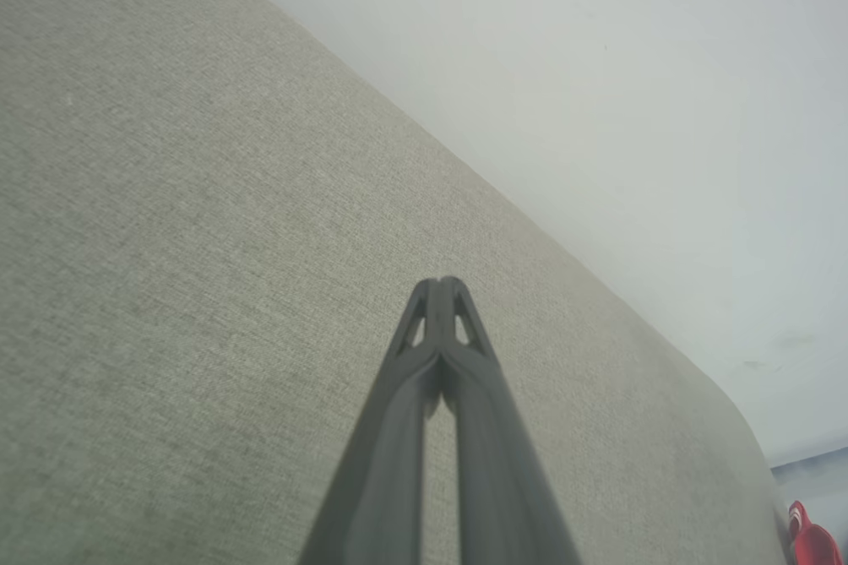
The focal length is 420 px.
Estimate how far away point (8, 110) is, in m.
0.165
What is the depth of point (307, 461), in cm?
17.3
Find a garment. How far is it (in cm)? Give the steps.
Location: (812, 551)
Opposite edges: (790, 548), (831, 535)
Span in pixels = sqrt((831 - 790)**2 + (548 - 535)**2) = 43 px
True span ~ 4.8 cm
Depth = focal length * true span / span in pixels = 420 * 4.8 / 43 = 46.9 cm
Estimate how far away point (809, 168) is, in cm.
59.3
